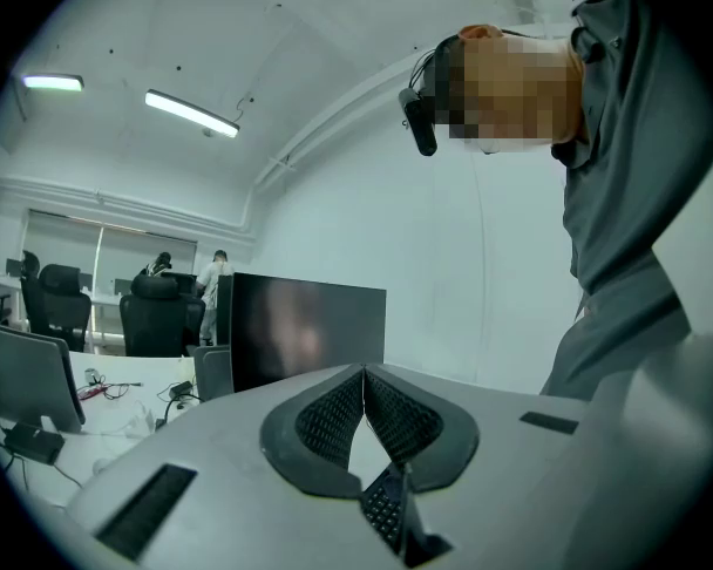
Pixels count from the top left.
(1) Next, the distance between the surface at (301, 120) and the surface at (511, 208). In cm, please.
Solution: 230.7
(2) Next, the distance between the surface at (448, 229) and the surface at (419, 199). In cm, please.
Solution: 30.5
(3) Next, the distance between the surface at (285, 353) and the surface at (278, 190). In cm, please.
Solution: 291.5
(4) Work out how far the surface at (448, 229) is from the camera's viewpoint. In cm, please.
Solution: 96.2
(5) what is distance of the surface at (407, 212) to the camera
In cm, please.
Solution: 114.8
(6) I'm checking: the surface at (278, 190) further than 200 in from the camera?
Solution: no
